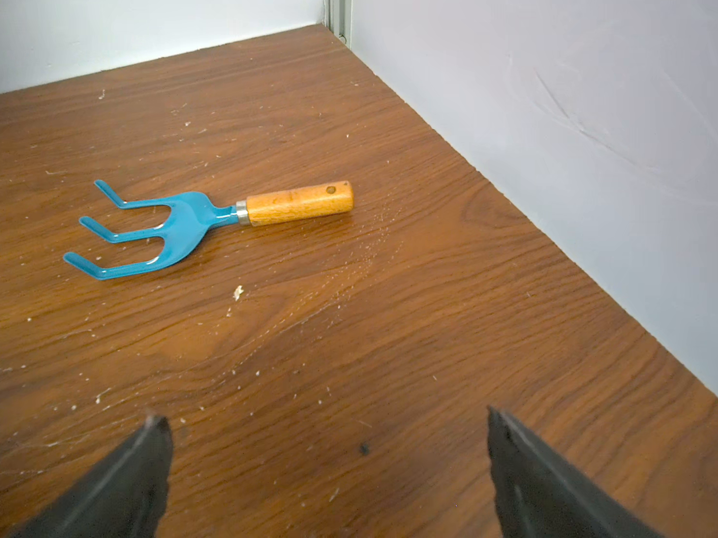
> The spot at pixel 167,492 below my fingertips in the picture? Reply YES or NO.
YES.
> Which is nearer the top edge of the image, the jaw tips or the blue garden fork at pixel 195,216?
The blue garden fork at pixel 195,216.
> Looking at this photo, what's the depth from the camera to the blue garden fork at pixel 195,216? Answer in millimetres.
258 millimeters.
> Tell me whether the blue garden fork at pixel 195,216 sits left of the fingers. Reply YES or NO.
YES.
